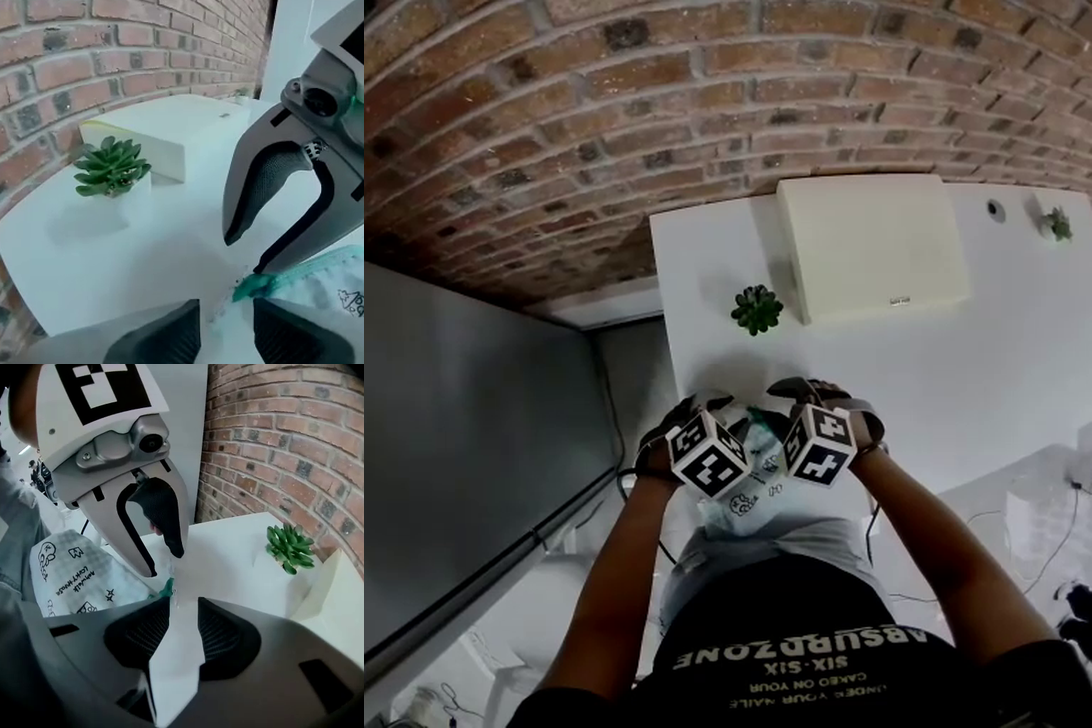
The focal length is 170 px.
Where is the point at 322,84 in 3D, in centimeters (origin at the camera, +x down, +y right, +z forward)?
(-6.5, 7.9, 7.5)

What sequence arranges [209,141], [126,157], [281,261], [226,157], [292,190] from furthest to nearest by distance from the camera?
[226,157] > [209,141] > [292,190] > [126,157] > [281,261]

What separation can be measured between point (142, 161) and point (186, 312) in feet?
0.461

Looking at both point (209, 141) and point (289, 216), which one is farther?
point (209, 141)

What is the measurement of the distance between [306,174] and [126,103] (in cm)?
43.1

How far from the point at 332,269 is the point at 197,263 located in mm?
129

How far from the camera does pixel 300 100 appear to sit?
3.81 inches

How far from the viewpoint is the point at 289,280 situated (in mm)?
96

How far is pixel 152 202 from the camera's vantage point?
213 millimetres

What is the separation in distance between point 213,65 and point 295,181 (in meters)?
0.691

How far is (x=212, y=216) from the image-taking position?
18.6 cm

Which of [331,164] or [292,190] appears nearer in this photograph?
[331,164]

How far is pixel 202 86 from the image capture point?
676 mm

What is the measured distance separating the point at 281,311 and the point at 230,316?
2.88 inches

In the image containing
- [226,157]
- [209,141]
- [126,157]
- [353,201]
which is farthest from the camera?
[226,157]

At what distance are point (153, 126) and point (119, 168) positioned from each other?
128mm

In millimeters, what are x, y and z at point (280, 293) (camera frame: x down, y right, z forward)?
(82, 71, 90)

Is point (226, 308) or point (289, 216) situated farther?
point (289, 216)

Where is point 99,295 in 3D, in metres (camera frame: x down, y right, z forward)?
(0.093, -0.078, 0.123)

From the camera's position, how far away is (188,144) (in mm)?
219

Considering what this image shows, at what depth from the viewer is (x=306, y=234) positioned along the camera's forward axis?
3.67 inches

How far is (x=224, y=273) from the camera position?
0.421 ft

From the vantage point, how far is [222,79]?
2.635 ft
